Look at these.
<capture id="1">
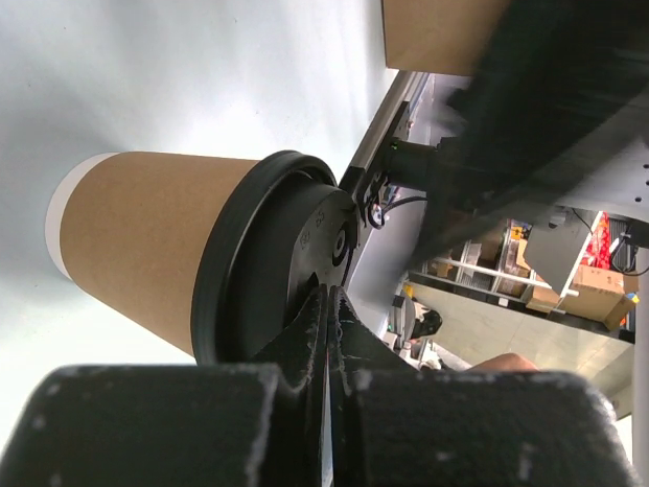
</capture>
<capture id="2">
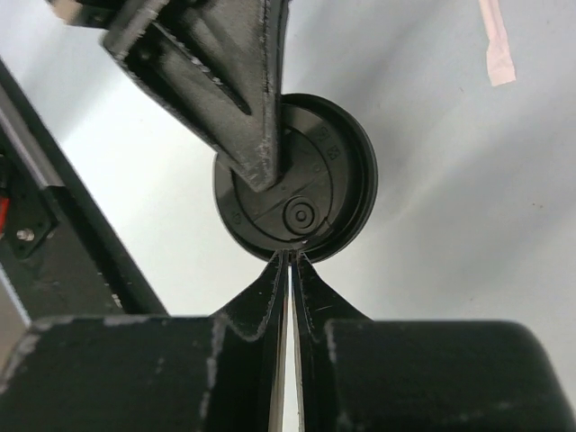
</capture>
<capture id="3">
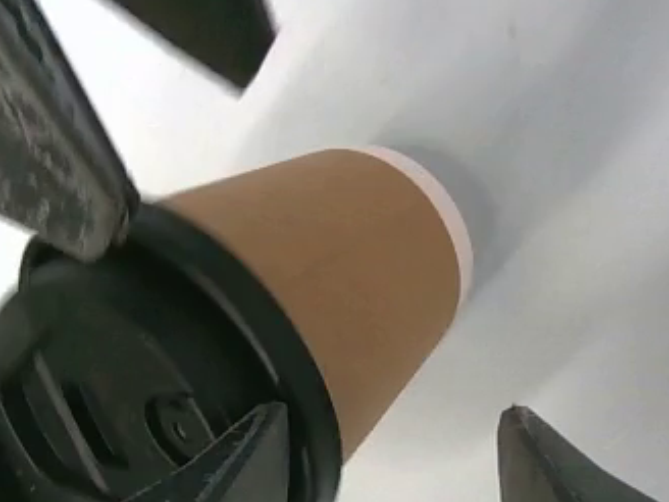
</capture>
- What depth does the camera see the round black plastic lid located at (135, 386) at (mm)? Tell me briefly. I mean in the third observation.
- Roughly 146 millimeters.
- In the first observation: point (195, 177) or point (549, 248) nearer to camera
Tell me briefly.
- That's point (195, 177).
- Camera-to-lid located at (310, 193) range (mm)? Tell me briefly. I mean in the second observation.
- It's about 164 millimeters away.
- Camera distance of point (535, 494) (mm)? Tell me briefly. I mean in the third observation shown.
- About 106 millimeters.
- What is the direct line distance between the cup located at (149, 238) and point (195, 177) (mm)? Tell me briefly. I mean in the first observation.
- Best guess: 25 millimeters.
